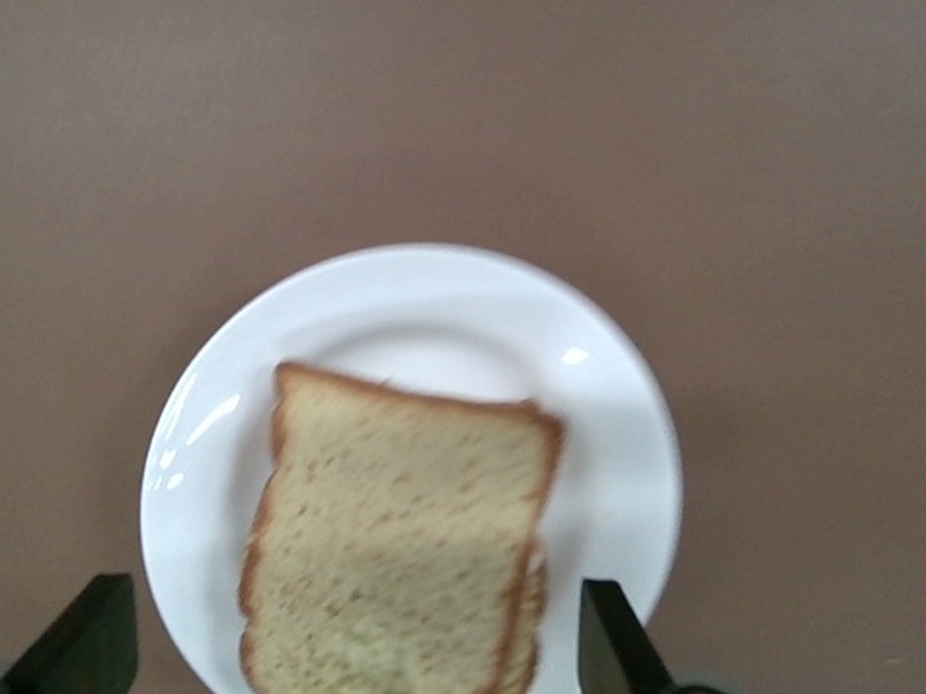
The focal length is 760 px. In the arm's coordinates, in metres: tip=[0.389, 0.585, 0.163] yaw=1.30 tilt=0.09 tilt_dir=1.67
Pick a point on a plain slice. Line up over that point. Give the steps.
Plain slice: at (402, 500)
Spot straight below the gripper: (356, 446)
Offset right in the picture ≈ 0.017 m
Offset up in the picture ≈ -0.021 m
Picture right, in the arm's axes = (cos(yaw), sin(yaw)) = (cos(1.30), sin(1.30)) = (0.267, 0.964)
Picture up, in the arm's axes = (-sin(yaw), cos(yaw)) = (-0.964, 0.267)
Move = offset right × picture right + offset up × picture up = 0.017 × (0.267, 0.964) + (-0.021) × (-0.964, 0.267) = (0.025, 0.011) m
Goal = tip + move = (0.389, 0.585) + (0.025, 0.011) = (0.414, 0.596) m
Length of the move = √(0.025² + 0.011²) = 0.027 m
Lined up to begin with (within 0.02 m)? 0.027 ≥ 0.02, so no
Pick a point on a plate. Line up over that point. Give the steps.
Plate: at (459, 320)
Spot straight below the gripper: (356, 446)
Offset right in the picture ≈ 0.045 m
Offset up in the picture ≈ 0.047 m
Picture right, in the arm's axes = (cos(yaw), sin(yaw)) = (cos(1.30), sin(1.30)) = (0.267, 0.964)
Picture up, in the arm's axes = (-sin(yaw), cos(yaw)) = (-0.964, 0.267)
Move = offset right × picture right + offset up × picture up = 0.045 × (0.267, 0.964) + 0.047 × (-0.964, 0.267) = (-0.033, 0.056) m
Goal = tip + move = (0.389, 0.585) + (-0.033, 0.056) = (0.356, 0.641) m
Length of the move = √((-0.033)² + 0.056²) = 0.065 m
Lined up to begin with (within 0.02 m)? 0.065 ≥ 0.02, so no
